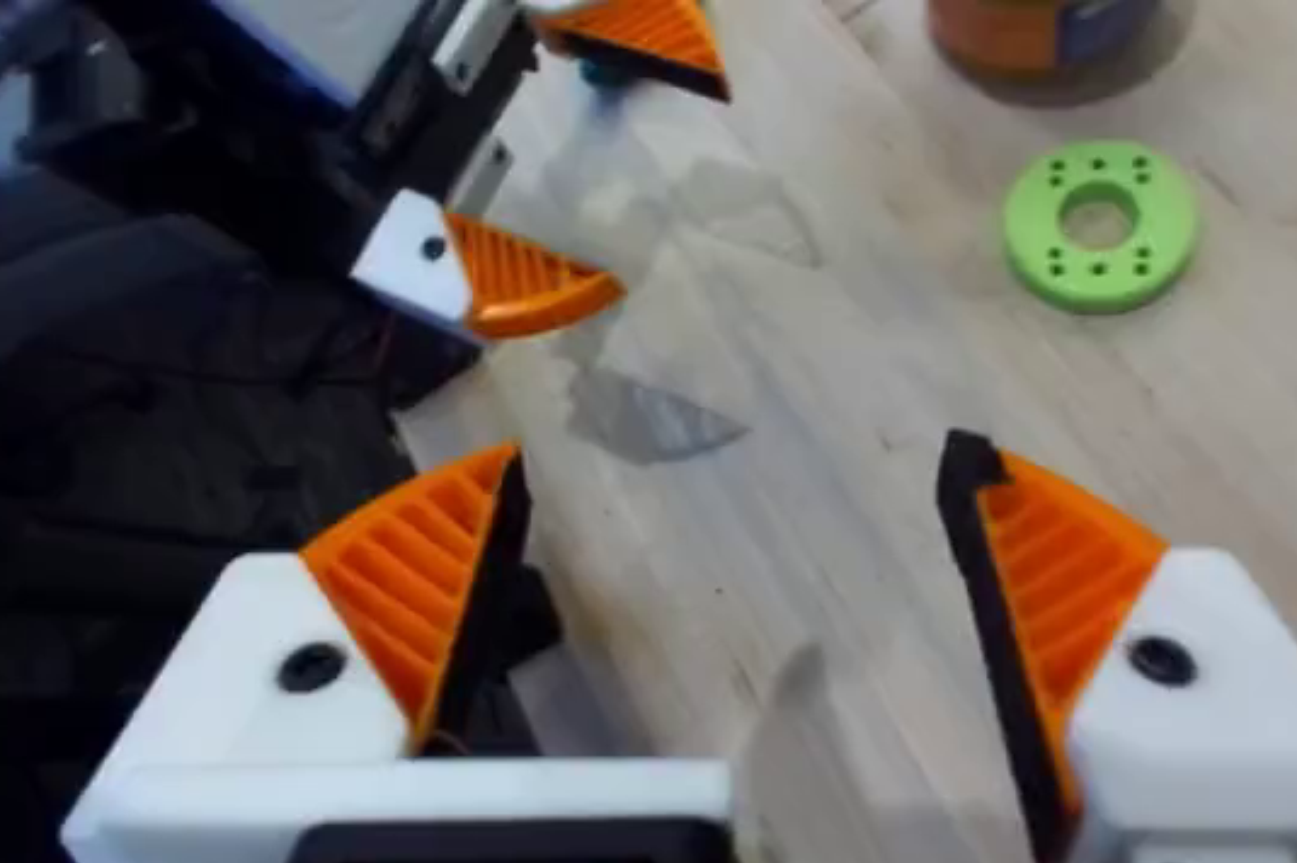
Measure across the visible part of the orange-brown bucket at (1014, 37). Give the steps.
Real size: about 9.4 cm
Edge pixels: (936, 38), (1128, 38)
Size in the image = 1128 - 936 = 192 px
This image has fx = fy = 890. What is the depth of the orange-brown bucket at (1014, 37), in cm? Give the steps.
Depth = focal length * real size / size in the image = 890 * 9.4 / 192 = 43.6 cm
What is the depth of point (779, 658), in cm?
44.0
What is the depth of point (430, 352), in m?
0.531
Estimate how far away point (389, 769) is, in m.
0.134
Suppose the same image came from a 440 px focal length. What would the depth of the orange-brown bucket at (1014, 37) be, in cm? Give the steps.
Depth = focal length * real size / size in the image = 440 * 9.4 / 192 = 21.5 cm
